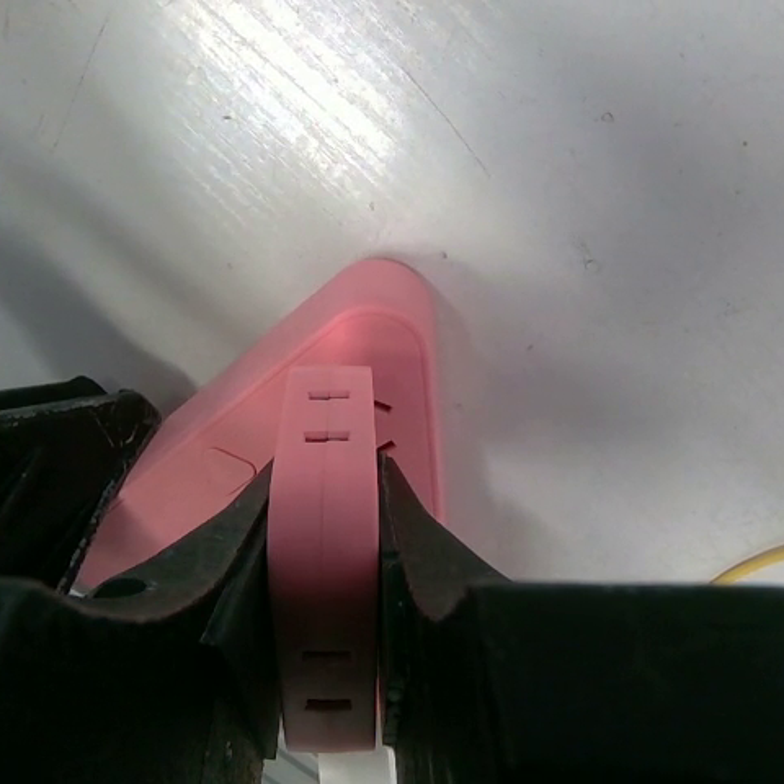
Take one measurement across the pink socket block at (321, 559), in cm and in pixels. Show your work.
Physical size ≈ 1.5 cm
Endpoints: (268, 559), (378, 559)
Apparent size = 378 − 268 = 110 px
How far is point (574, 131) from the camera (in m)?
0.143
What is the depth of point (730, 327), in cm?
15.7
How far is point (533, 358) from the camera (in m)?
0.175
